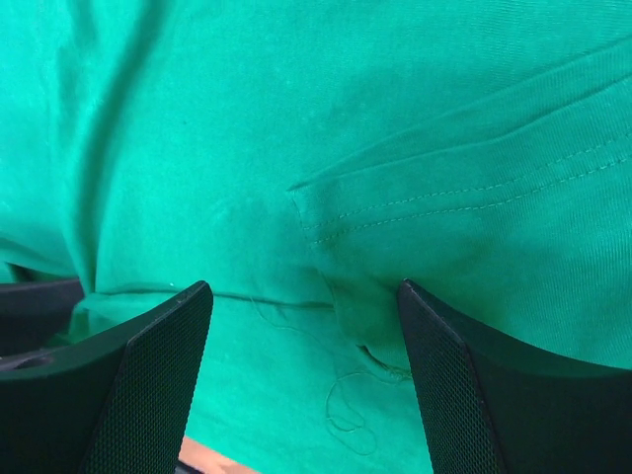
How far left or right of the fingertips is the green cloth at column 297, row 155, in centimetres? Positive means right. -0.2
If the gripper moves 1.8cm in the direction it points, is it still short of the green cloth, or not? Answer yes or no. yes
